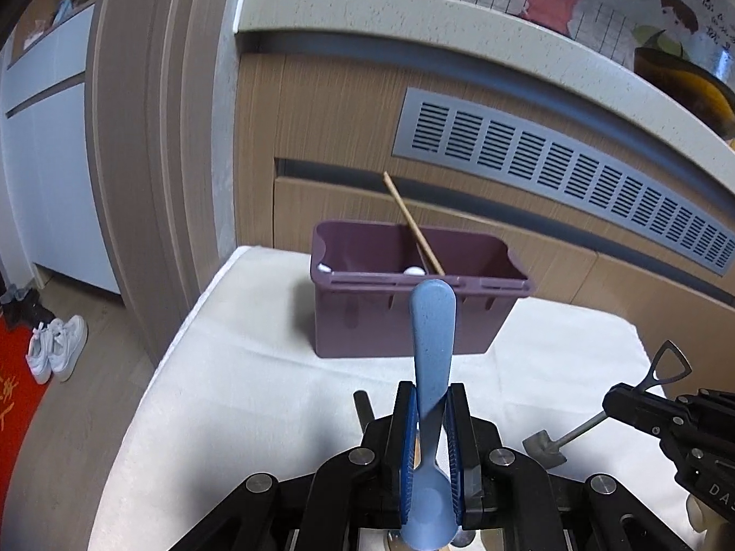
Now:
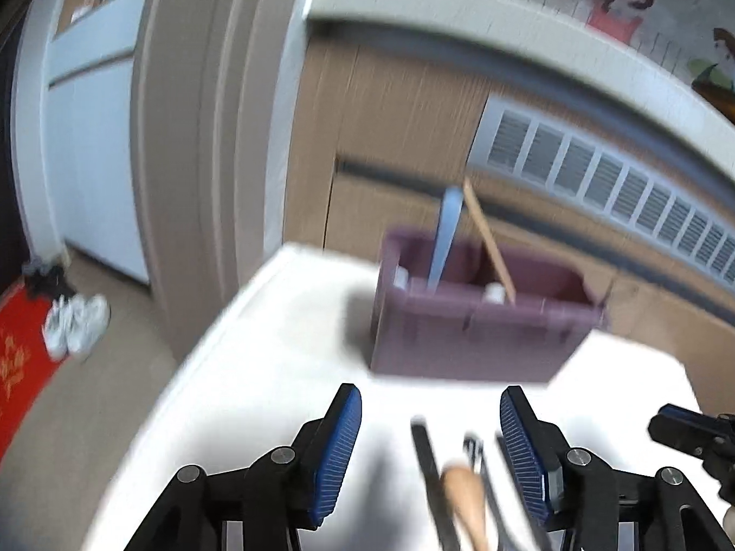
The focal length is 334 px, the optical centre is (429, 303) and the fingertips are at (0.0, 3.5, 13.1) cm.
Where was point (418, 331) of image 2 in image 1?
[358, 313]
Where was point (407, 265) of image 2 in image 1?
[333, 254]
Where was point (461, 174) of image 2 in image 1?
[388, 161]
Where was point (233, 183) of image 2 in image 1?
[182, 197]
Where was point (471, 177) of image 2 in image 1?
[398, 164]
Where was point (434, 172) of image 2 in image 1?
[364, 162]
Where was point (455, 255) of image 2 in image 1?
[382, 240]
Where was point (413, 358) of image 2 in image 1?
[353, 339]
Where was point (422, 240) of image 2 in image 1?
[349, 229]
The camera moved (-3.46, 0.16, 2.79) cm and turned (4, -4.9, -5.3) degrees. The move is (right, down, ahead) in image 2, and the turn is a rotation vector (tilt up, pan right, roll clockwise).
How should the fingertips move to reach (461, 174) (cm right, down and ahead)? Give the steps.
In image 1: (388, 161)
Lens distortion: too large to triangulate
Depth by eye ≈ 33.3 cm
Right of the camera ≈ 3.4 cm
Down from the camera ≈ -13.6 cm
Offset = (right, down, depth) - fingertips = (3.4, -13.6, 33.3) - (0.0, 3.5, 13.1) = (3.4, -17.1, 20.2) cm
Would closing now pinch that exact spot? no
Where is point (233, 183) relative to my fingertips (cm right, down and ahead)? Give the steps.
In image 1: (182, 197)
Lens distortion: too large to triangulate
Depth by eye ≈ 24.3 cm
Right of the camera ≈ -17.2 cm
Down from the camera ≈ -10.5 cm
Offset = (right, down, depth) - fingertips = (-17.2, -10.5, 24.3) - (0.0, 3.5, 13.1) = (-17.2, -14.0, 11.2) cm
Would closing now pinch that exact spot? no
